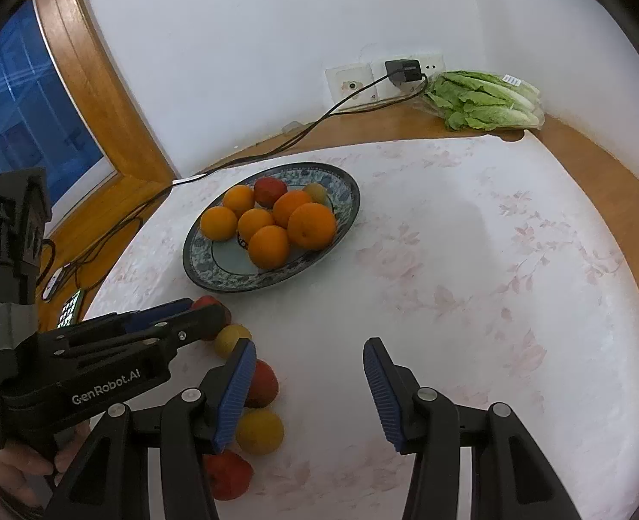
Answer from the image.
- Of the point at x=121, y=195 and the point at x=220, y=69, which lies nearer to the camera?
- The point at x=220, y=69.
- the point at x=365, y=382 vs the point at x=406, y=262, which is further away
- The point at x=406, y=262.
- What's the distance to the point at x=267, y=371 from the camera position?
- Roughly 130 millimeters.
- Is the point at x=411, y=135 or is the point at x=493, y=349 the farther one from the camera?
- The point at x=411, y=135.
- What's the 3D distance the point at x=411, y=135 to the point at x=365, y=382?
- Roughly 322 millimeters.
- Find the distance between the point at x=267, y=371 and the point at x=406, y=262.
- Roughly 119 millimeters.
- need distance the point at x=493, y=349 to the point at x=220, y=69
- Roughly 508 millimeters.
